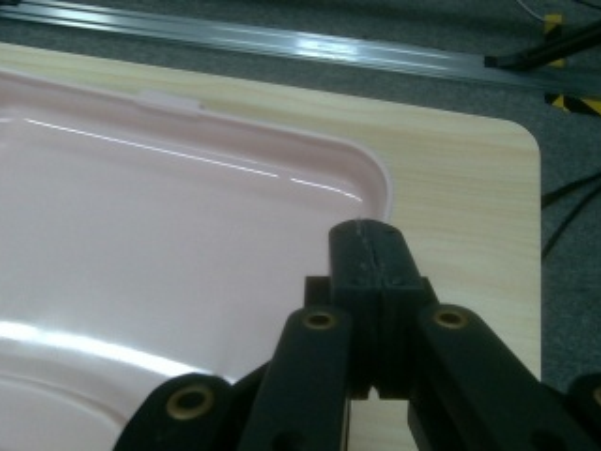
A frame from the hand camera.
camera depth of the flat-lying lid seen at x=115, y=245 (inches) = 11
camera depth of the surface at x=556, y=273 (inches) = 34
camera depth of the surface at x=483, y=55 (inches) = 42
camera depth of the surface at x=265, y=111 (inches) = 12
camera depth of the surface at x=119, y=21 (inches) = 46
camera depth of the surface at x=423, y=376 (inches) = 3
